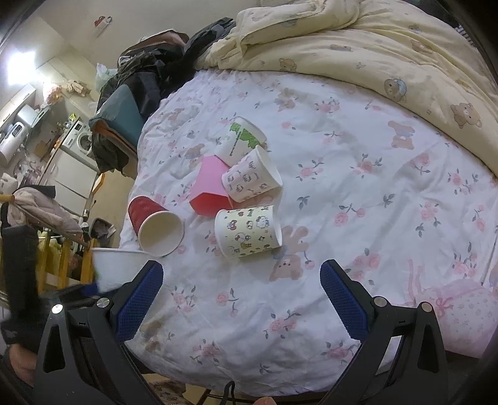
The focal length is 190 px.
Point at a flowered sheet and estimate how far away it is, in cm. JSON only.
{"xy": [358, 193], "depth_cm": 22.8}
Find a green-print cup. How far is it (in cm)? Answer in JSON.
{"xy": [241, 139], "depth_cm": 30.6}
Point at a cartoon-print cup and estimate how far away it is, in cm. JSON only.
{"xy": [249, 232], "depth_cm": 22.0}
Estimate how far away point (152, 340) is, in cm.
24.5
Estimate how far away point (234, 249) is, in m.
0.228
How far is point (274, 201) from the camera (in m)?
0.285
